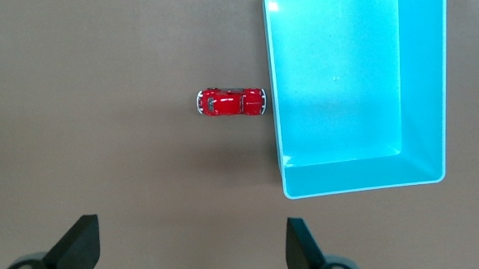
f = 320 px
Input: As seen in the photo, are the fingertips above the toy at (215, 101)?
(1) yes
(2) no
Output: 2
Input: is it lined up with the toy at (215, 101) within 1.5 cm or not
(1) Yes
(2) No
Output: 2
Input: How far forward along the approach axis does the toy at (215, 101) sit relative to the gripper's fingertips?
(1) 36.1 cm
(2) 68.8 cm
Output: 1
